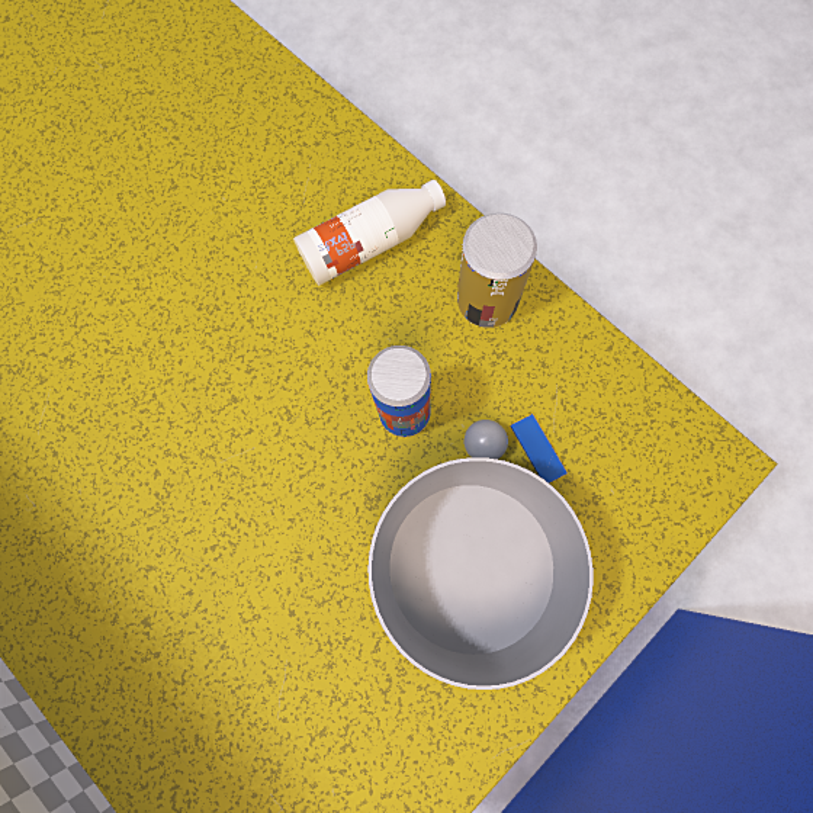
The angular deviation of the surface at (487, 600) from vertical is 90°.
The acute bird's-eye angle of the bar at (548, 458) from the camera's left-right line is 63°.
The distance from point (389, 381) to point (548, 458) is 8.0 inches.
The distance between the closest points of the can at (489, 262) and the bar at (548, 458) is 4.0 inches.
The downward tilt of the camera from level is 76°.
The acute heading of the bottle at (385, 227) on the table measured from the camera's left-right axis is 29°.
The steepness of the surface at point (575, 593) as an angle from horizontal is 87°.
